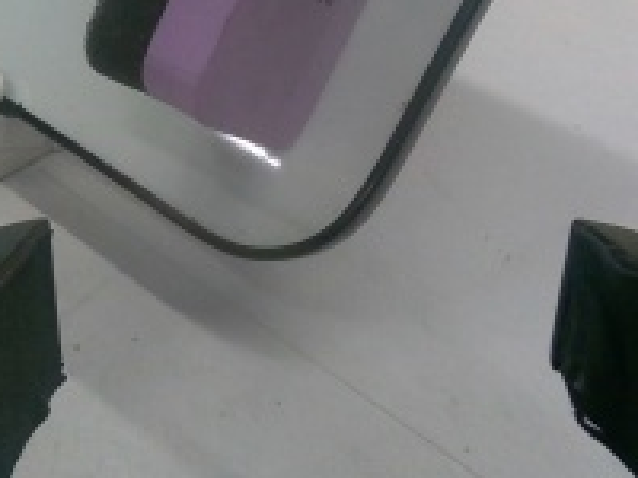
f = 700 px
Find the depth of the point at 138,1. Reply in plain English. The z-distance from the camera to the point at 138,1 is 0.119 m.
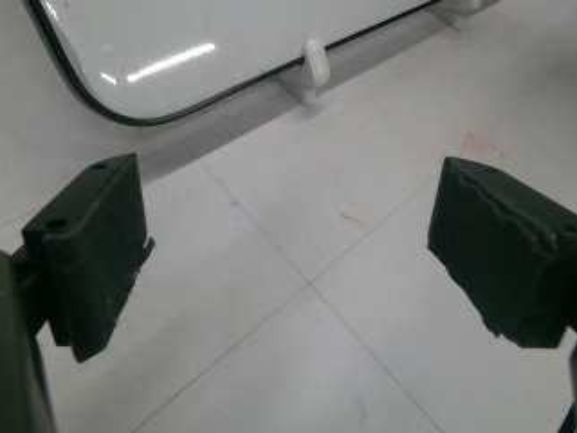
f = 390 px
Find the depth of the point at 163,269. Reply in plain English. The z-distance from the camera to the point at 163,269 is 0.155 m.
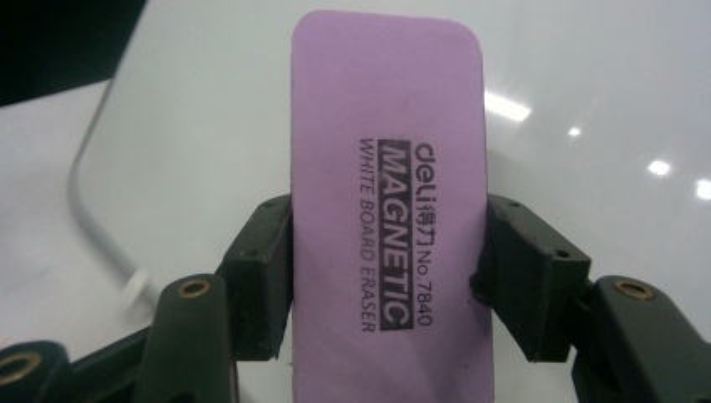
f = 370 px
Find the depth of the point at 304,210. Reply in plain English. The z-distance from the camera to the point at 304,210 is 0.087 m.
